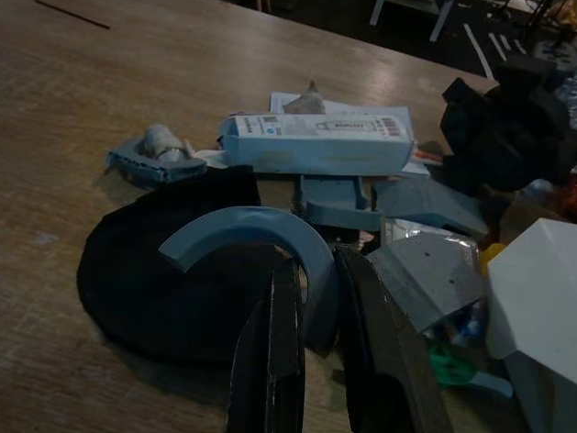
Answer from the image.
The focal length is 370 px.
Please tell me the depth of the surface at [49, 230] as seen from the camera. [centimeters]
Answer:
19.8 centimeters.
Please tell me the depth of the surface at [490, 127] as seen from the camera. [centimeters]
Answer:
27.2 centimeters.
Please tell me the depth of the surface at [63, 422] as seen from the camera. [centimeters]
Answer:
14.0 centimeters.
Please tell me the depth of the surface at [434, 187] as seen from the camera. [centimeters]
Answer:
26.7 centimeters.
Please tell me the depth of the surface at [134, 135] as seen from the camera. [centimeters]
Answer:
27.1 centimeters.
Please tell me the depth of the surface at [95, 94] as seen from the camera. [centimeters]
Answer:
30.0 centimeters.
